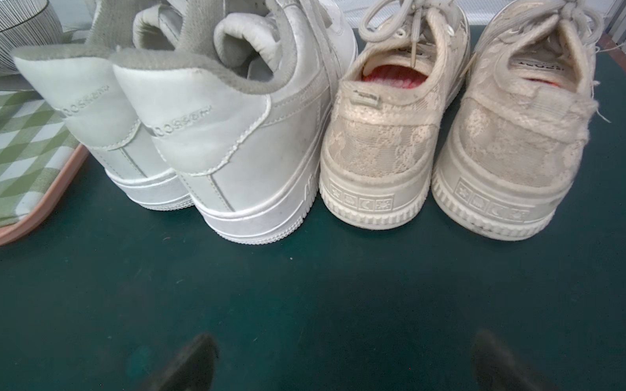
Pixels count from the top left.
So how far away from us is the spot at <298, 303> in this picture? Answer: 0.166 meters
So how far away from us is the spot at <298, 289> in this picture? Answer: 0.171 meters
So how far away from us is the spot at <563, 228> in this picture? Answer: 0.170 meters
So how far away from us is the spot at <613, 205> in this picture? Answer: 0.174 meters
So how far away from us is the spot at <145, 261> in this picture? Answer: 0.199 meters
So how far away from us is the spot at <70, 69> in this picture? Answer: 0.139 meters
